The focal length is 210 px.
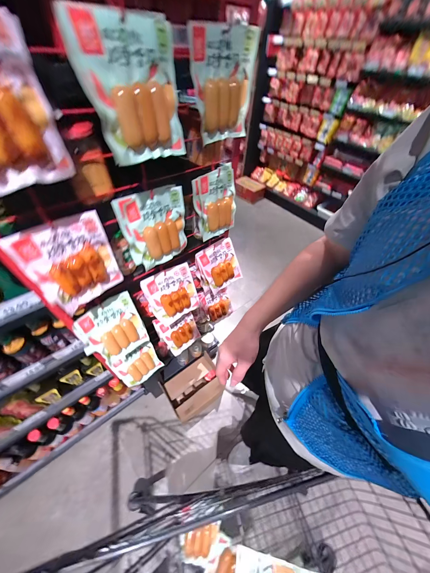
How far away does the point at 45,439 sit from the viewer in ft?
2.81

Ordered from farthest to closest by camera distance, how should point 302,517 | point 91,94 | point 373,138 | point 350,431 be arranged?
point 373,138 > point 302,517 > point 350,431 > point 91,94

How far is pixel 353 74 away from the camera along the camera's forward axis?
1.67 m

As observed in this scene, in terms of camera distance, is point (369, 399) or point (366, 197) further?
point (366, 197)

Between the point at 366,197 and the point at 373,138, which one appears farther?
the point at 373,138

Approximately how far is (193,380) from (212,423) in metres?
0.27

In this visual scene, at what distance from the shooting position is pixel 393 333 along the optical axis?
0.685 ft

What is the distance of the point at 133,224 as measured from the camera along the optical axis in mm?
389

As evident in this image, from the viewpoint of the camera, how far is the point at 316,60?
176.1cm

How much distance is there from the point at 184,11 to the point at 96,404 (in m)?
1.25

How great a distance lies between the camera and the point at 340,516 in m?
0.63

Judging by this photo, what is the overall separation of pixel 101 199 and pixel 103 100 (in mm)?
145

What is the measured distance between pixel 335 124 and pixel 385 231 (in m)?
2.49

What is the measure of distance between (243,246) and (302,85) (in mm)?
1499

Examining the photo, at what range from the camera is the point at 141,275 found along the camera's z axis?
0.53 m

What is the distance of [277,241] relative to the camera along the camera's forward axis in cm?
222.4

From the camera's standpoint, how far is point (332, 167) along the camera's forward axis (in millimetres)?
2093

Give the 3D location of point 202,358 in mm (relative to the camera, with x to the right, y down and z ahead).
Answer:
(-73, 431, 1228)

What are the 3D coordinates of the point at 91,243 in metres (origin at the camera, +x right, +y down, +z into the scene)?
(-0.213, -0.074, 0.356)

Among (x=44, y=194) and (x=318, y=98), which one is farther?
(x=318, y=98)

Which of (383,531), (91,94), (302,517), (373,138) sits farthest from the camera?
(373,138)

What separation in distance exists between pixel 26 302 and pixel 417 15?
8.462 feet

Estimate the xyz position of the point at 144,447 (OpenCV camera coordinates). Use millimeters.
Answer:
(-368, 844, 1081)
